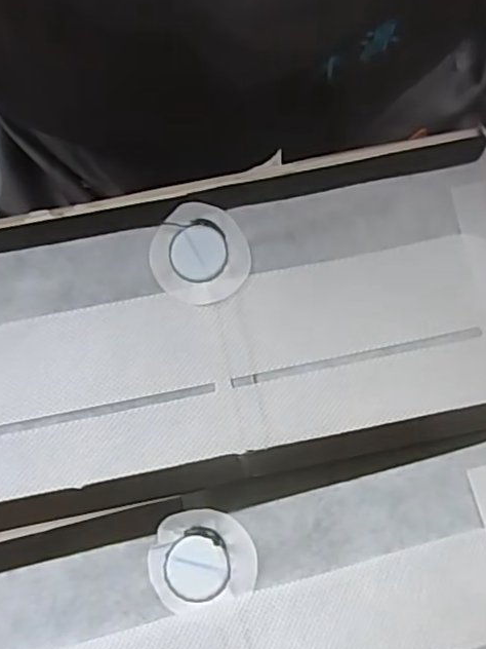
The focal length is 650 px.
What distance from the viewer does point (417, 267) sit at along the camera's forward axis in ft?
0.809

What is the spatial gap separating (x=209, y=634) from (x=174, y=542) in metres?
0.032

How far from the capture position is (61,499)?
0.218 meters

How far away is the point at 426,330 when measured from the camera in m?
0.241

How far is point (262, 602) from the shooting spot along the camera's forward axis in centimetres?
21.4

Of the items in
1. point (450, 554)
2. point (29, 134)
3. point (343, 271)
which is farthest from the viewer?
point (29, 134)

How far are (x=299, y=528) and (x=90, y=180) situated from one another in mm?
324

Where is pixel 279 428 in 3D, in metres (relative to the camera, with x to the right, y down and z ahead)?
(0.012, 0.037, 0.227)

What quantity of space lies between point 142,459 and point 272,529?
5.1cm

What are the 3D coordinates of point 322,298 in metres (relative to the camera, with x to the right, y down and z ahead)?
(0.029, -0.009, 0.243)

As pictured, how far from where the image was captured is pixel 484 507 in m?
0.225

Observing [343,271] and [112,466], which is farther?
[343,271]

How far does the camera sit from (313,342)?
238 millimetres

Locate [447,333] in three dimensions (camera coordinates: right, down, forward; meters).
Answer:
(0.074, 0.004, 0.240)

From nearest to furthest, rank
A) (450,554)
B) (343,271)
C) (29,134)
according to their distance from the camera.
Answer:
(450,554)
(343,271)
(29,134)

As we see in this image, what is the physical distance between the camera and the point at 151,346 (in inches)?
9.20

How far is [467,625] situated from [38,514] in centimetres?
15.0

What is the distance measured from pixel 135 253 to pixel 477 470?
0.478 feet

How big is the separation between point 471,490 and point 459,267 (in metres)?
0.081

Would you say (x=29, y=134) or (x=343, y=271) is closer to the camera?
(x=343, y=271)

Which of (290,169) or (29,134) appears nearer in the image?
(290,169)

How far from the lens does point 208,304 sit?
238mm

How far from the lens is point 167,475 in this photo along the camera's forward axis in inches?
8.74
